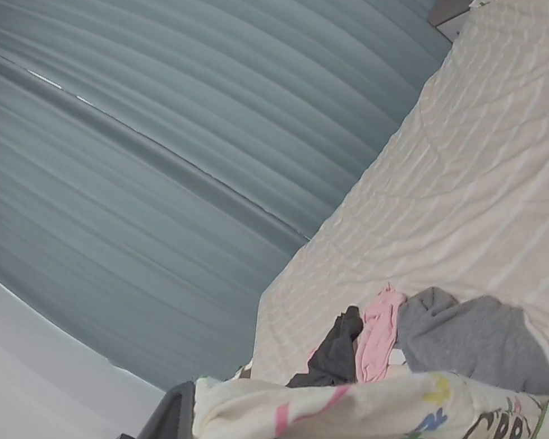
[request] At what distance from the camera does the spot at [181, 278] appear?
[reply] ~1.682 meters
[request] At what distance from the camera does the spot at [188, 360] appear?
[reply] ~1.920 meters
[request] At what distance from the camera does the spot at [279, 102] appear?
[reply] ~1.399 meters
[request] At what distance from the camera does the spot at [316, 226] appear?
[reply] ~1.604 meters
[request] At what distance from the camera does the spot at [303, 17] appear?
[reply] ~1.277 meters
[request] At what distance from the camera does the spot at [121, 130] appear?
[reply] ~1.363 meters
